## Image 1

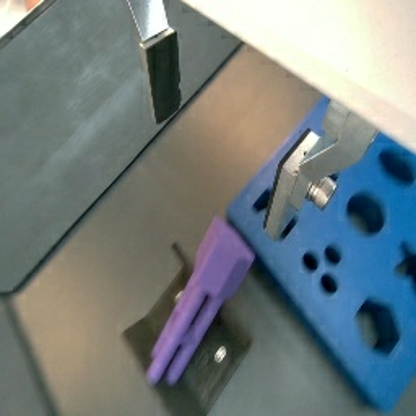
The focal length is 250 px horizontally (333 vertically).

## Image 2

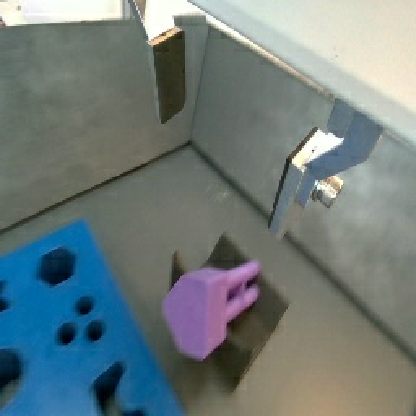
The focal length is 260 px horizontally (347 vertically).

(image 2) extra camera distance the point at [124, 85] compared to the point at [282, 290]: 8.3 cm
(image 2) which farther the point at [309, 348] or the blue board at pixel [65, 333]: the point at [309, 348]
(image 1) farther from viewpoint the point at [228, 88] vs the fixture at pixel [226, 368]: the point at [228, 88]
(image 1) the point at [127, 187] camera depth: 42.0 cm
